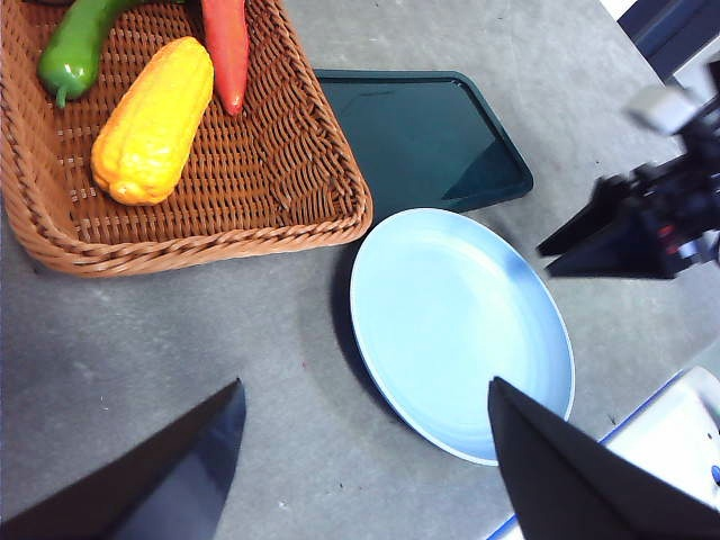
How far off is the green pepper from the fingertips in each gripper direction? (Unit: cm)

17.7 cm to the left, 7.8 cm up and 21.9 cm forward

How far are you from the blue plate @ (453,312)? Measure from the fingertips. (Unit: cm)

29.4 cm

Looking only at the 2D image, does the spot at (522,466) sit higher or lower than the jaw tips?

lower

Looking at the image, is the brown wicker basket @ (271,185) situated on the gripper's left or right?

left

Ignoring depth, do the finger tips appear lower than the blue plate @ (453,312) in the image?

yes

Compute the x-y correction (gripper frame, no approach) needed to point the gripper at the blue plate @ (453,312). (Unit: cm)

6.7 cm to the right and 10.3 cm down

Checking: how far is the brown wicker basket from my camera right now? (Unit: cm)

37.0 cm

